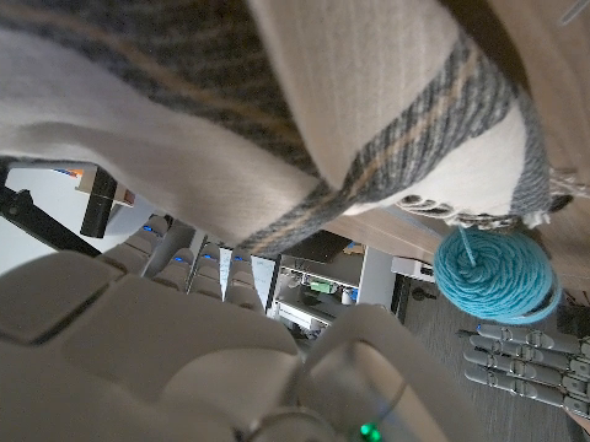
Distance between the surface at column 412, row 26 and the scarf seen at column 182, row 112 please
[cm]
6.6 cm
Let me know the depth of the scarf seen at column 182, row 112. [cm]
7.7 cm
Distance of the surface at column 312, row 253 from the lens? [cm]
88.2 cm
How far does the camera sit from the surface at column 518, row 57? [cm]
12.5 cm
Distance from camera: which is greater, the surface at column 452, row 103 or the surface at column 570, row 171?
the surface at column 570, row 171
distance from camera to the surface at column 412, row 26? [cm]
7.7 cm
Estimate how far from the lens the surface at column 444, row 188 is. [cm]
19.0 cm
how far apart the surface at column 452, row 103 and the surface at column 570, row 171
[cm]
17.2 cm
